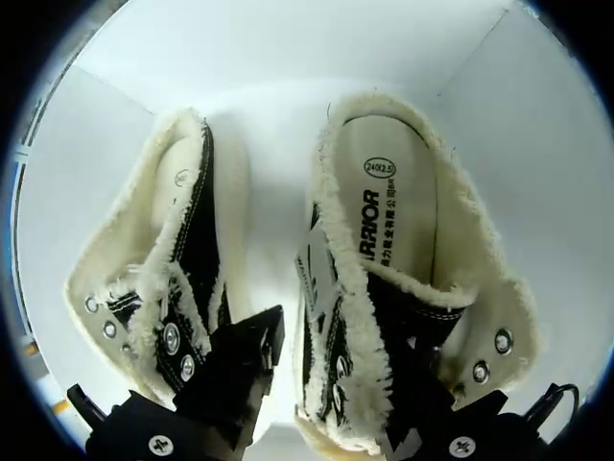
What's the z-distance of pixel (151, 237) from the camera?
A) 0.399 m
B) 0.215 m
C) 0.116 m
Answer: C
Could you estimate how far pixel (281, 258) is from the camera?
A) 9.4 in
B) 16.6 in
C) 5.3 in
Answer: C
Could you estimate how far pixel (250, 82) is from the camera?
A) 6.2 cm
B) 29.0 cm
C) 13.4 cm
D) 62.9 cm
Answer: C
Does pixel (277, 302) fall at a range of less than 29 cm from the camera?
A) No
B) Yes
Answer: B
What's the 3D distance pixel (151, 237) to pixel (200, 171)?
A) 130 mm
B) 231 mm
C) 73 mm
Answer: C
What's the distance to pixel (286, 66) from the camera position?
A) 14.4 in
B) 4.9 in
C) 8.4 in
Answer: B
